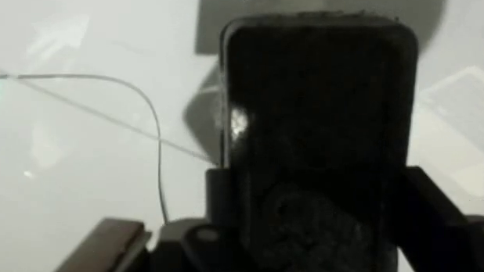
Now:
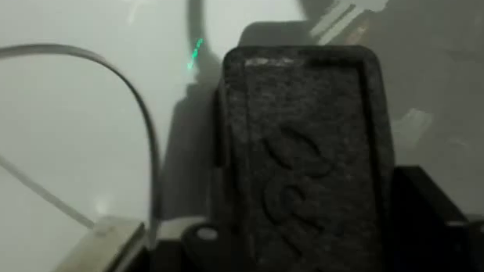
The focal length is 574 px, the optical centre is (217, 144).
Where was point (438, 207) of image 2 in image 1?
on the gripper
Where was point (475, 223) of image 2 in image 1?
on the gripper
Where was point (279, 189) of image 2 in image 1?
moved
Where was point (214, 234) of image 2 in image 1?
on the gripper
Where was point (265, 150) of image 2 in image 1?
moved
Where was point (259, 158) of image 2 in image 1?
moved
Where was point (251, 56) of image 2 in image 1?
moved
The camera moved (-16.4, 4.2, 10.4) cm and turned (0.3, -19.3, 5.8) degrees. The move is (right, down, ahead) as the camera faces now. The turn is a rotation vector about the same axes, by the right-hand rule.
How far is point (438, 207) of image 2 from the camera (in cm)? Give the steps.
Match in image 1: it moves with the camera, so can't triangulate
Depth ≈ 14.1 cm
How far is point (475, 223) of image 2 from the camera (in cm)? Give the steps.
Match in image 1: it moves with the camera, so can't triangulate
Depth ≈ 12.9 cm
